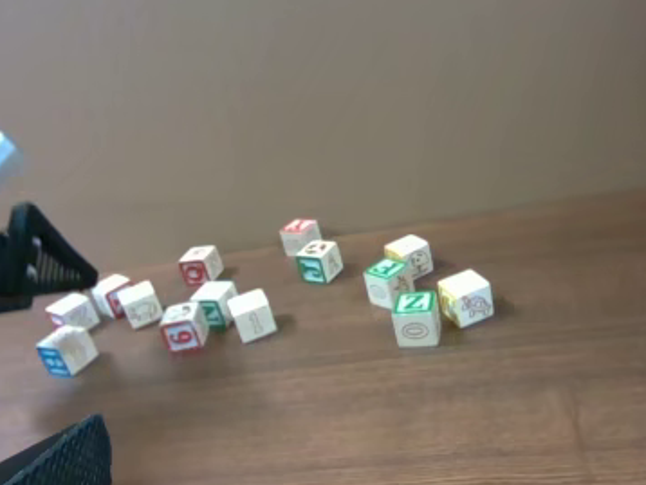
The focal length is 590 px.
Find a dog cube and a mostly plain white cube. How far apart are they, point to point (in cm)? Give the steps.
Dog cube: pixel (464, 289), depth ~ 43.9 cm
Mostly plain white cube: pixel (136, 296), depth ~ 53.1 cm
Offset across the image ~ 28.8 cm
Depth offset = 53.1 - 43.9 = 9.2 cm
Total distance = sqrt(offset across the image**2 + depth offset**2) = sqrt(28.8**2 + 9.2**2) = 30.2 cm
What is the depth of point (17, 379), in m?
0.499
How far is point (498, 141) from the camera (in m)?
0.595
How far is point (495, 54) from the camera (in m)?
0.556
